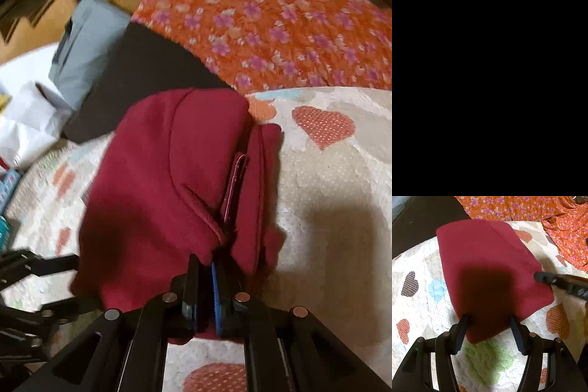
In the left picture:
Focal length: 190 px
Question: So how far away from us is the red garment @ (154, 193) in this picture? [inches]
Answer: 5.9in, roughly.

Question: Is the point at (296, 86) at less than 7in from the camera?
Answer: no

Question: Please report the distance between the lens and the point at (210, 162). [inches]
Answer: Approximately 5.4in.

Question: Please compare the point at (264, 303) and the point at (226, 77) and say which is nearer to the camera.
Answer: The point at (264, 303) is closer.

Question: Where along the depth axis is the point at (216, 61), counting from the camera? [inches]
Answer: It's 11.3in away.

